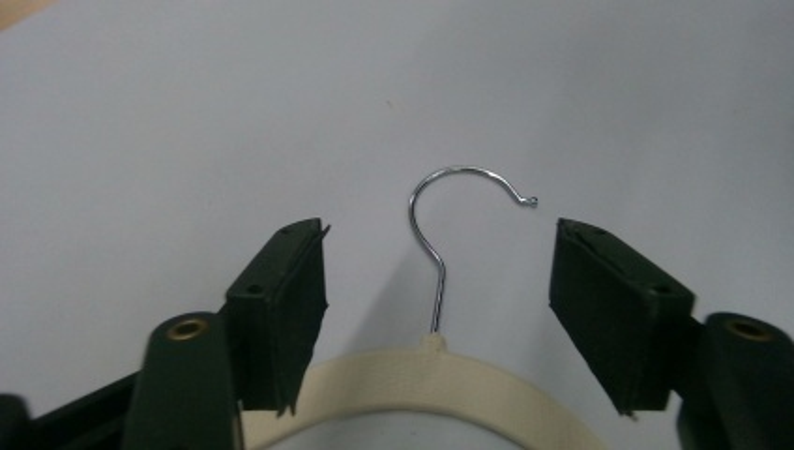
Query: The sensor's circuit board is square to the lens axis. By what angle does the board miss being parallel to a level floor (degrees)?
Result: 30
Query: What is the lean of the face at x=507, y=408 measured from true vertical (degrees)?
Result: 88
